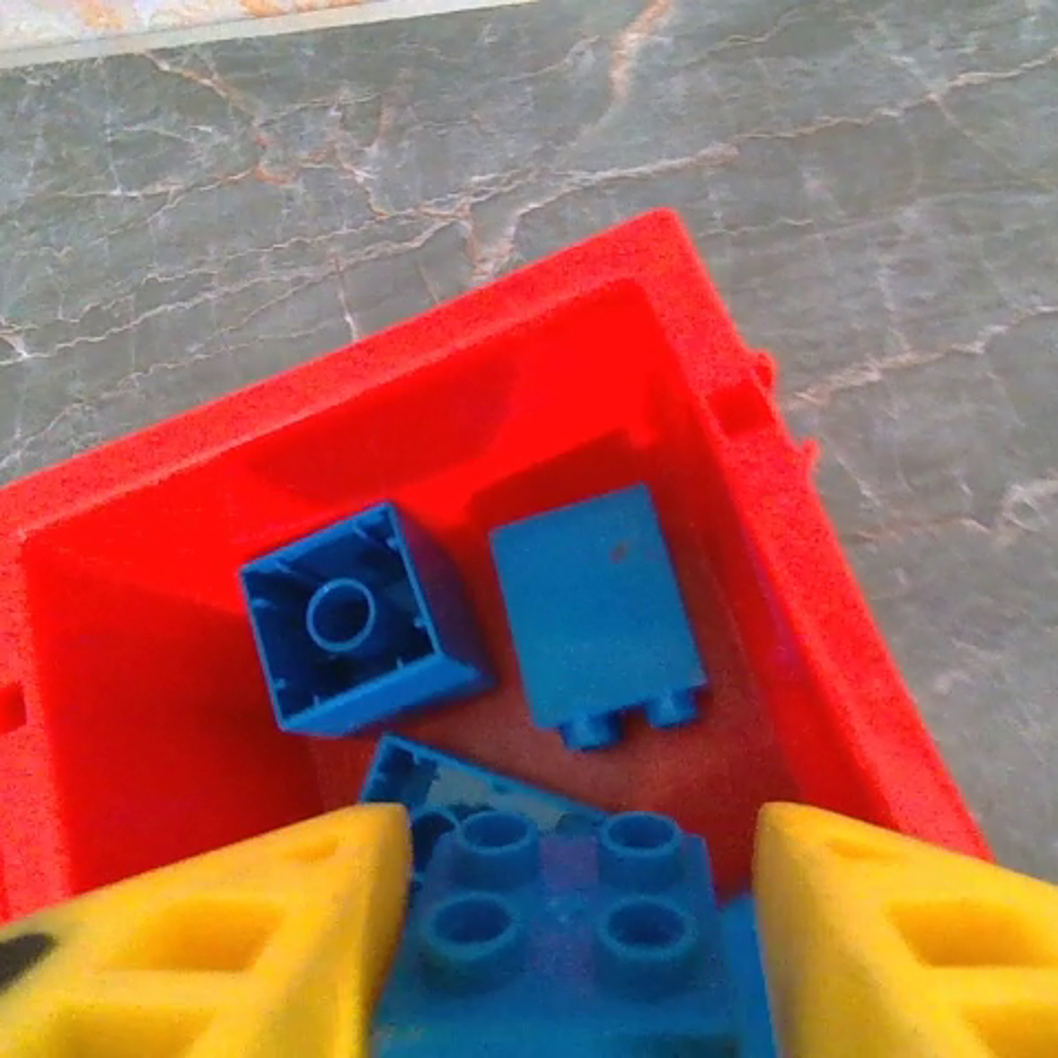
How wide is the blue lego at column 605, row 644 where the fingers would close on it? Measure in cm. Use a full sentence. Answer: A grasp on the blue lego at column 605, row 644 requires a jaw opening of about 3.1 cm.
Who's farther from the camera here, the blue brick at column 545, row 946 or the blue lego at column 605, row 644? Use a full sentence. Answer: When the blue brick at column 545, row 946 and the blue lego at column 605, row 644 are compared by camera distance, the farther is the blue lego.
